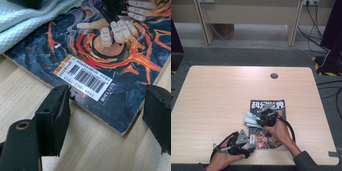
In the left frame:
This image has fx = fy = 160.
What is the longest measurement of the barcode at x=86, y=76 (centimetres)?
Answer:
3.9 centimetres
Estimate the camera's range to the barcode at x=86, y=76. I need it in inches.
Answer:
4.4 inches
